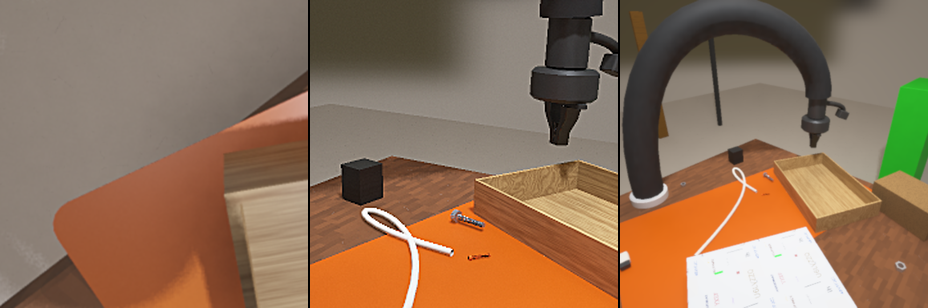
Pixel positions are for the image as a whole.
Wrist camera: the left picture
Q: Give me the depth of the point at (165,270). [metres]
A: The camera is 0.174 metres from the point at (165,270).
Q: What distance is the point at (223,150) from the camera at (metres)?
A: The point at (223,150) sits about 0.157 metres away.
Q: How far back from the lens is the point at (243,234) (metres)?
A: Close to 0.119 metres.
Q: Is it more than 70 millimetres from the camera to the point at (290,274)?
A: yes
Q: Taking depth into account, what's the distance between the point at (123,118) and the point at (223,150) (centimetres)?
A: I'd say 99.2 centimetres.
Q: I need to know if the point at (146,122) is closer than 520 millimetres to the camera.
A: no
